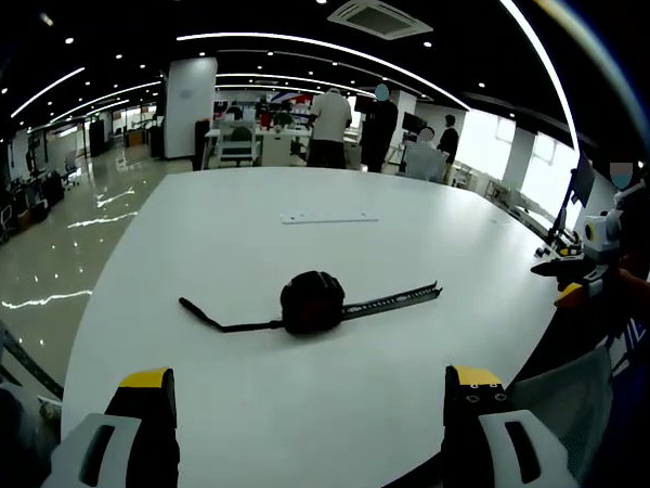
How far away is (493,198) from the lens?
431.0 centimetres

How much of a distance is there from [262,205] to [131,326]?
47.8cm

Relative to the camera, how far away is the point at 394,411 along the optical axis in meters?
0.218

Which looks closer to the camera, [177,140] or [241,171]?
[241,171]

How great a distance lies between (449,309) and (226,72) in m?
7.308

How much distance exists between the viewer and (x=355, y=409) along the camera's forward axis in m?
0.219

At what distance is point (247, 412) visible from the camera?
7.70 inches

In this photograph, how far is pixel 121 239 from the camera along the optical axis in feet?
1.321

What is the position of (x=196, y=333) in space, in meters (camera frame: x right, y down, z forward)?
(-0.179, 0.122, 0.269)

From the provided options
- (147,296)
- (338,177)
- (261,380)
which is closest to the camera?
(261,380)

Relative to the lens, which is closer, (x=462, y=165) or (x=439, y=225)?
(x=439, y=225)

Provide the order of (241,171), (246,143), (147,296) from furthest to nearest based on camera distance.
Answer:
(246,143) → (241,171) → (147,296)

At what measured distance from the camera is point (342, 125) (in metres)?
2.907

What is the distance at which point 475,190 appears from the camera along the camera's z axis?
5119 mm

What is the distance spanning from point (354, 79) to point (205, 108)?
454.9 centimetres

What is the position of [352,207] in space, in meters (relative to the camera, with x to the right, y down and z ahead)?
(0.088, -0.116, 0.732)

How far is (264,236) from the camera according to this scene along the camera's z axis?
50.4 centimetres

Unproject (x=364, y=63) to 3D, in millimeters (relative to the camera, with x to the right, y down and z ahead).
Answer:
(1034, -4636, 4526)

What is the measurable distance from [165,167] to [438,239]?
187.28 inches

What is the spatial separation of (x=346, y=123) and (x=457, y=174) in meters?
3.602

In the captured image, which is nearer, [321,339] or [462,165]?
[321,339]

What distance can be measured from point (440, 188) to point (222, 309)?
4.701 feet

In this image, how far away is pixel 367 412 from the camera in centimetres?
21.6
